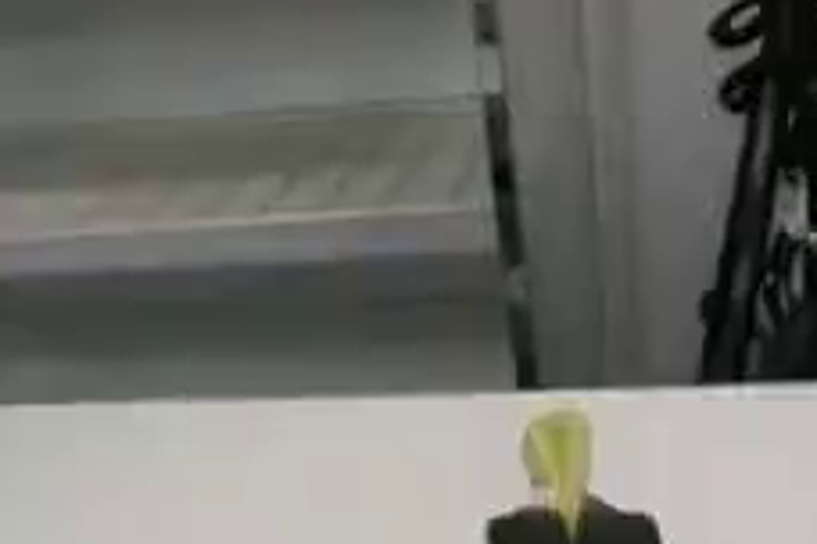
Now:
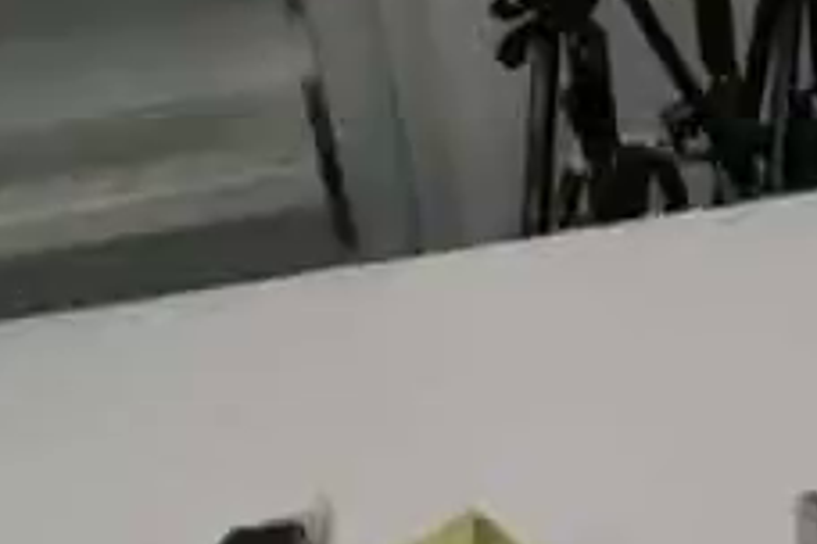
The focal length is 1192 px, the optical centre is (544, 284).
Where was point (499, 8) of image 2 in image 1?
[719, 33]
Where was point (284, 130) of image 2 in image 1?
[458, 150]
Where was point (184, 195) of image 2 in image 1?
[337, 220]
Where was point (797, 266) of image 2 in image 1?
out of view
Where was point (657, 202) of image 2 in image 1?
out of view
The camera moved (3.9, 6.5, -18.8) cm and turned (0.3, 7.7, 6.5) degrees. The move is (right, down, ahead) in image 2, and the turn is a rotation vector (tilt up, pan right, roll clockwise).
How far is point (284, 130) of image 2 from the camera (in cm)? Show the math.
In image 1: (458, 150)
Lens distortion: small
With the camera's turn undone = (458, 150) rotated by (-0.3, -7.7, -6.5) degrees = (280, 174)
Parallax in y = 174 − 130 = 44 px
Pixels from centre = 174 − 284 = -110 px
Depth = (focal length × move down − pixels from centre × move ahead) ÷ parallax = (1192 × 6.5 − (-110) × (-18.8)) ÷ 44 = (7748 − 2068) ÷ 44 = 5680 ÷ 44 = 129.1 cm
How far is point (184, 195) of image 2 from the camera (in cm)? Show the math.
In image 1: (337, 220)
Lens distortion: small
With the camera's turn undone = (337, 220) rotated by (-0.3, -7.7, -6.5) degrees = (162, 258)
Parallax in y = 258 − 195 = 63 px
Pixels from centre = 258 − 284 = -26 px
Depth = (focal length × move down − pixels from centre × move ahead) ÷ parallax = (1192 × 6.5 − (-26) × (-18.8)) ÷ 63 = (7748 − 488.8) ÷ 63 = 7259.2 ÷ 63 = 115.2 cm
